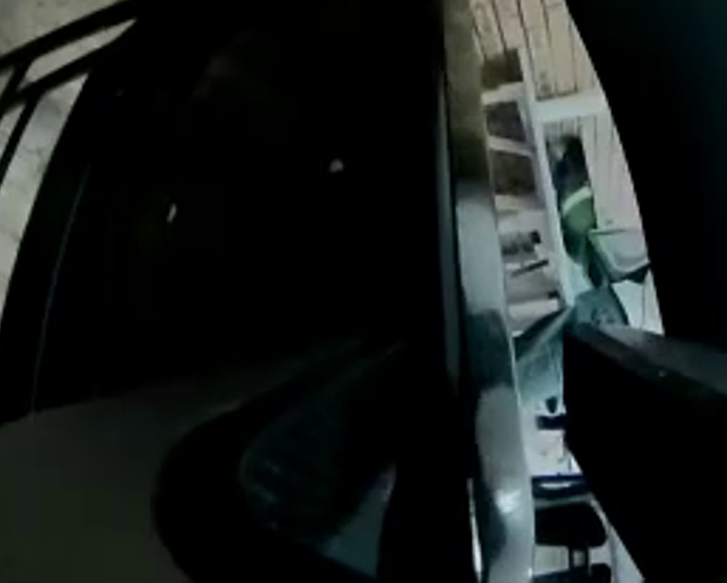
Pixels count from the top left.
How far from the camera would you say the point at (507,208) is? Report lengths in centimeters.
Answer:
Approx. 87.2 cm
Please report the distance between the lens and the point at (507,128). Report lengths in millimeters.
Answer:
Approx. 966 mm
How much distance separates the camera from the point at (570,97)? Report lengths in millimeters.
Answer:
Approx. 1020 mm
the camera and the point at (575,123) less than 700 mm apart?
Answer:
No
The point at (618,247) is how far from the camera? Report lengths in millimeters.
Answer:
Approx. 1082 mm
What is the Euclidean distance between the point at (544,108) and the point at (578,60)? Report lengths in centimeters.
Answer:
Approx. 17.9 cm
